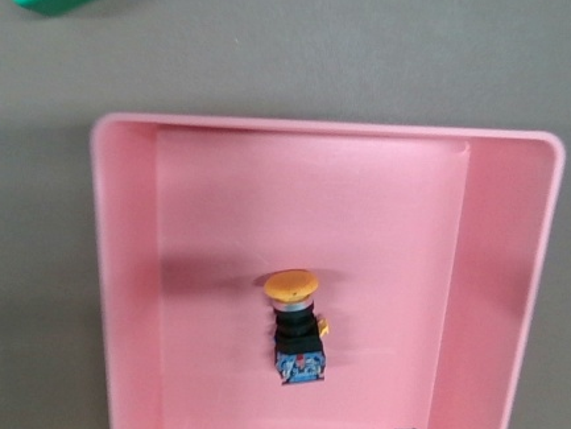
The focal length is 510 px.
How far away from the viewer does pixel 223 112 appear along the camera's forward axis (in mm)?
364

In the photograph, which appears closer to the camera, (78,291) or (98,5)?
(98,5)

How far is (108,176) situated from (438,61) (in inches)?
9.13

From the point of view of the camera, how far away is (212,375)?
40.8 cm

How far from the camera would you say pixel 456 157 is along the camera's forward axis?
0.371 metres

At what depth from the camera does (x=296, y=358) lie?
1.219 ft

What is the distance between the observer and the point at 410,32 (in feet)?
1.162

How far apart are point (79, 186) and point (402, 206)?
0.779ft

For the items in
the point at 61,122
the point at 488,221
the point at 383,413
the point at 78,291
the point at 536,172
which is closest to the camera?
the point at 536,172

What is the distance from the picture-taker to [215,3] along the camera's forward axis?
34.7 centimetres

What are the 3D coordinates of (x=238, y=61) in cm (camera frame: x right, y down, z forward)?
(-3.2, -10.4, 35.6)

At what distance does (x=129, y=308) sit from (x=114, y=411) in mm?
63

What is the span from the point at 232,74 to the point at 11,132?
0.535 ft

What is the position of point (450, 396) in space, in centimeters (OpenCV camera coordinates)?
(12.6, 13.9, 38.1)

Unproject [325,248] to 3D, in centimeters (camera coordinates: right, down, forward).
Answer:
(3.0, 2.6, 38.6)

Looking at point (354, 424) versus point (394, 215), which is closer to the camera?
point (394, 215)

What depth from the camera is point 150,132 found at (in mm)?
351

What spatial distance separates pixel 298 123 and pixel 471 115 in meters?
0.153

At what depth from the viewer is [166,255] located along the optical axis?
0.384m

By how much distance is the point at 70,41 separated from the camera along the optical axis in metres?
0.351

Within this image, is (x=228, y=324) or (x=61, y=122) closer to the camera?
(x=61, y=122)

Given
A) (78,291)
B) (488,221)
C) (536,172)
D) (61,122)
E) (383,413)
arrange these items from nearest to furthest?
(536,172), (488,221), (61,122), (78,291), (383,413)

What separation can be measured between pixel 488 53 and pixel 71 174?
0.305 m
